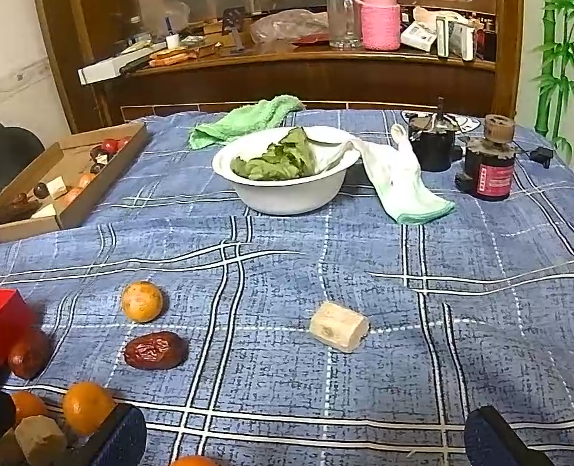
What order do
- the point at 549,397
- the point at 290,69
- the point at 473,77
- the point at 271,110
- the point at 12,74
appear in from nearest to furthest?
1. the point at 549,397
2. the point at 271,110
3. the point at 473,77
4. the point at 290,69
5. the point at 12,74

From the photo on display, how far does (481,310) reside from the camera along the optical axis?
0.252 meters

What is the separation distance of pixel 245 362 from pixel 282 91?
728 mm

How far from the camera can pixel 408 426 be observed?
19.4 centimetres

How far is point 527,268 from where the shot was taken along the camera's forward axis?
27.9 centimetres

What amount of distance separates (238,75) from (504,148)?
2.204 ft

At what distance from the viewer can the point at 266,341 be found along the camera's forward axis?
0.857 ft

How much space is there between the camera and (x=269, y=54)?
81.8 cm

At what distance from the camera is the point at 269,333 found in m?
0.266

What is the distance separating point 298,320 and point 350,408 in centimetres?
8.2

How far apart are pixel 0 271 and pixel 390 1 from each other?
80.5 centimetres

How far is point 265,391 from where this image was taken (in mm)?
227

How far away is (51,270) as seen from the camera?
37.6cm

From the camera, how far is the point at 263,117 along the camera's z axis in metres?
0.589

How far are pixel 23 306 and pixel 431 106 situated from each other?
77.4 cm

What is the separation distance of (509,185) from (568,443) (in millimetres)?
301

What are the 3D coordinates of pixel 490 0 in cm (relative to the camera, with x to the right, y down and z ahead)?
(44.4, -55.3, 67.2)

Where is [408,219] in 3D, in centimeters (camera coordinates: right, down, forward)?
(11.3, -1.4, 34.9)

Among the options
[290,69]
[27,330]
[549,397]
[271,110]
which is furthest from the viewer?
[290,69]

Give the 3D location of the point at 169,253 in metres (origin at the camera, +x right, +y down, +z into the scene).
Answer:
(-0.114, 0.018, 0.360)

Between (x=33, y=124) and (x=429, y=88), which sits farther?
(x=33, y=124)

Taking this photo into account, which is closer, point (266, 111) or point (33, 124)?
point (266, 111)

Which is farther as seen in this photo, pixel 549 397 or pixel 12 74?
pixel 12 74
